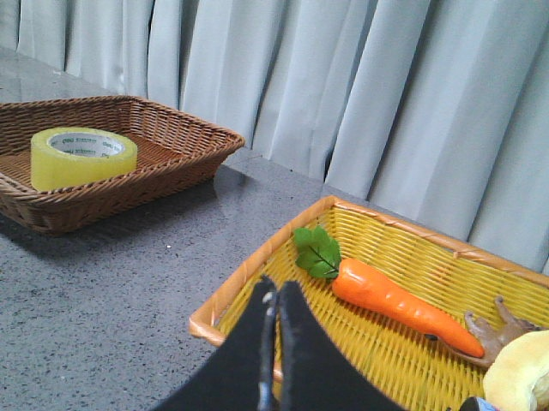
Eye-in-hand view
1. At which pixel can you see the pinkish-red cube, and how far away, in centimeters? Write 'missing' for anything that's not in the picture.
missing
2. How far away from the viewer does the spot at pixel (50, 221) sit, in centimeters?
38.5 centimetres
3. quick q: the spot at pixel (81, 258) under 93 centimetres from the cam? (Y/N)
Y
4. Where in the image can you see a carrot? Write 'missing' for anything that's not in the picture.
(386, 295)
